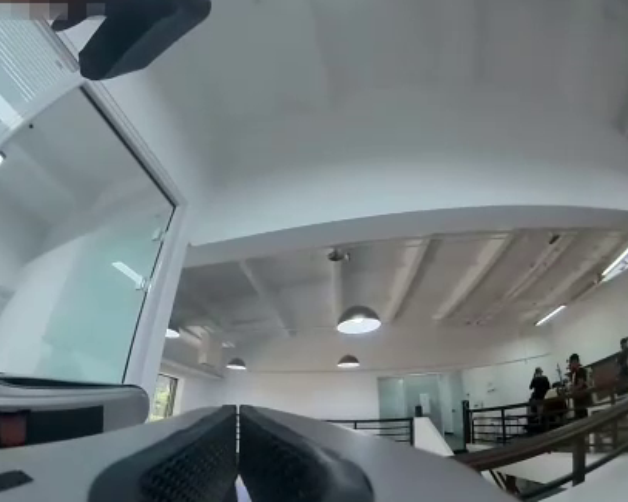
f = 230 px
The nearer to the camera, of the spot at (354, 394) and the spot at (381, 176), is the spot at (381, 176).
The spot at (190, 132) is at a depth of 157 centimeters.
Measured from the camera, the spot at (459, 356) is 537 centimeters away.
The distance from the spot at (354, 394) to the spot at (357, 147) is 535 centimeters.
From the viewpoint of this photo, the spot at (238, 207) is 157 centimeters away.
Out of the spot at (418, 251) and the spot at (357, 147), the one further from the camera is the spot at (418, 251).
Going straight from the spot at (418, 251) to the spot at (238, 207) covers 345 centimeters.
